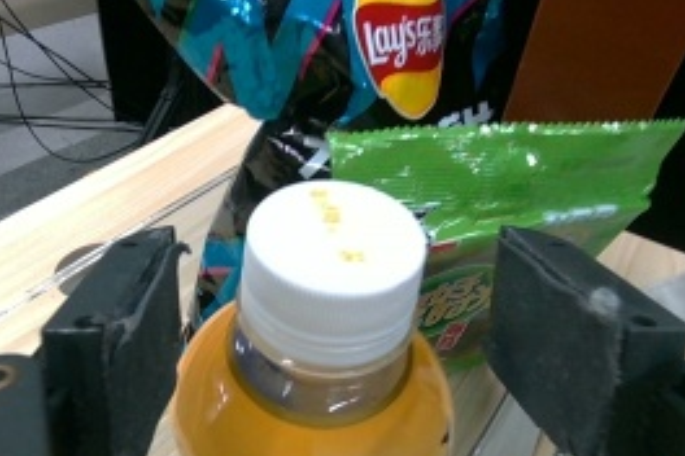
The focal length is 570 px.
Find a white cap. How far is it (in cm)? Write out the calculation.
Location: (333, 237)
Endpoints: (318, 363), (345, 181)
Apparent size = √((345 - 318)² + (363 - 181)²) = 184 px
True size ≈ 2.9 cm
Depth = focal length · true size / apparent size = 570 · 2.9 / 184 = 9.0 cm
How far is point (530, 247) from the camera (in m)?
0.089
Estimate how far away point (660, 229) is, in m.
0.964
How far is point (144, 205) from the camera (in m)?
0.385
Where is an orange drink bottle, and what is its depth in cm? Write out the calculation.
Location: (312, 413)
Endpoints: (182, 358), (434, 358)
Apparent size = 434 - 182 = 252 px
True size ≈ 4.2 cm
Depth = focal length · true size / apparent size = 570 · 4.2 / 252 = 9.5 cm
